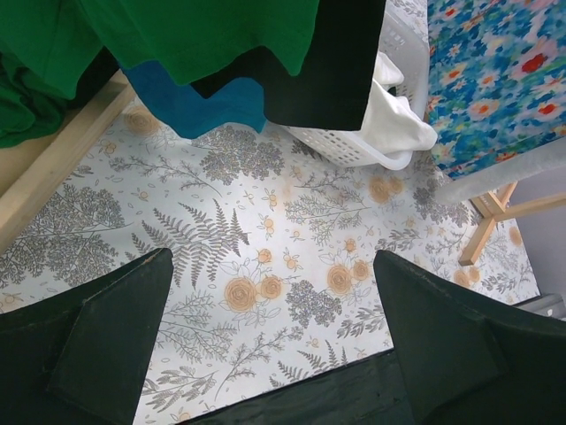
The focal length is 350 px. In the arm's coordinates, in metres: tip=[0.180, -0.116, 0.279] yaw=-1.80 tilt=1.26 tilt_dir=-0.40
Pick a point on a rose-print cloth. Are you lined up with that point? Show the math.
Rose-print cloth: pixel (498, 84)
Going straight down, the gripper lands at: (157, 304)
Error right in the image ≈ 0.332 m
Error up in the image ≈ 0.259 m
Image right, in the arm's axes = (cos(yaw), sin(yaw)) = (cos(-1.80), sin(-1.80)) = (-0.227, -0.974)
Image up, in the arm's axes = (-sin(yaw), cos(yaw)) = (0.974, -0.227)
Move = error right × image right + error up × image up = 0.332 × (-0.227, -0.974) + 0.259 × (0.974, -0.227) = (0.177, -0.382) m
Goal = tip + move = (0.180, -0.116) + (0.177, -0.382) = (0.357, -0.498) m
Distance to move = √(0.177² + (-0.382)²) = 0.421 m
Lined up (within 0.02 m)? 0.421 ≥ 0.02, so no
